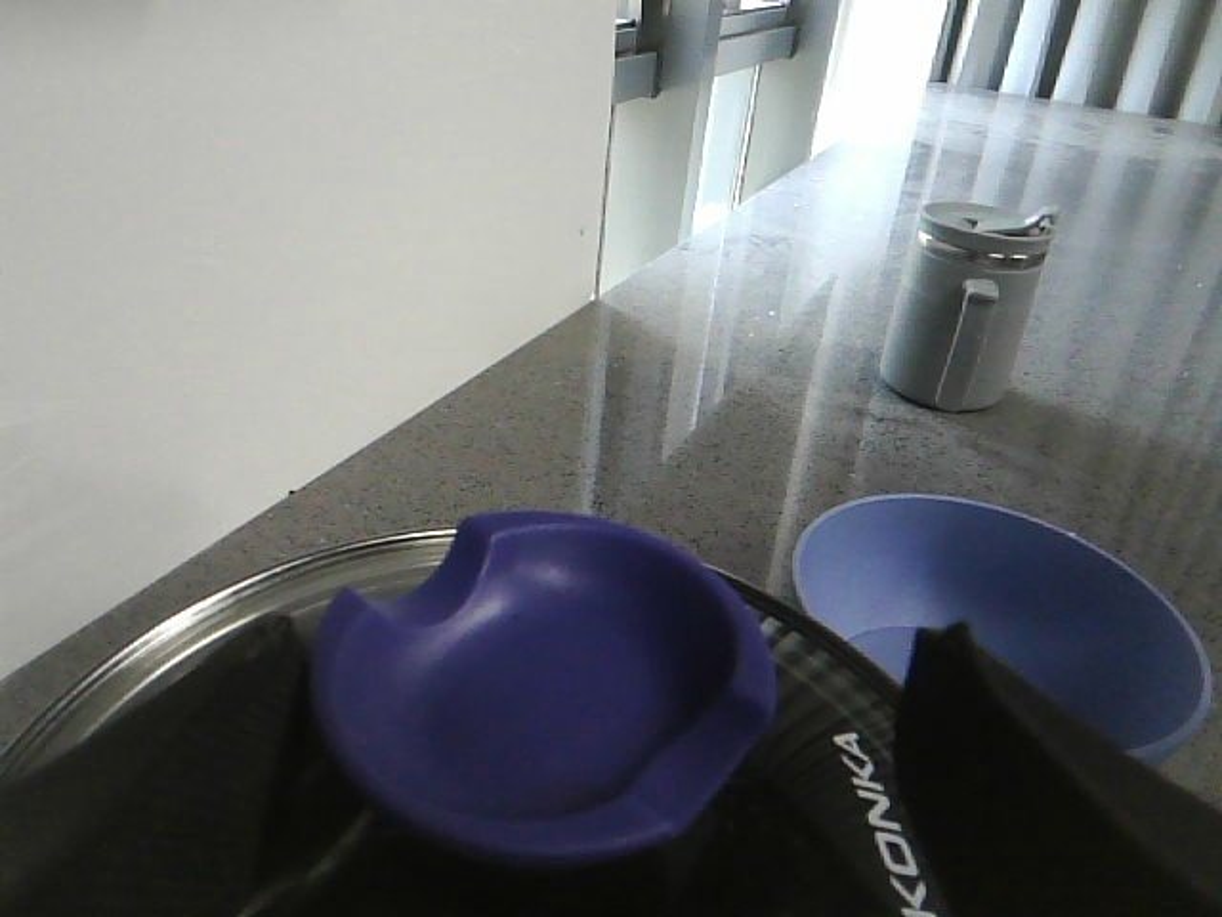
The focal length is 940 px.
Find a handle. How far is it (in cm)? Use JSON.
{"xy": [982, 295], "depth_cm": 58.6}
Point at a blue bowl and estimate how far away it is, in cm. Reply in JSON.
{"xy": [548, 705], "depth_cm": 12.6}
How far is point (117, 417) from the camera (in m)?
0.369
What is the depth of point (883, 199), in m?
1.137
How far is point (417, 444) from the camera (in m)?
0.530
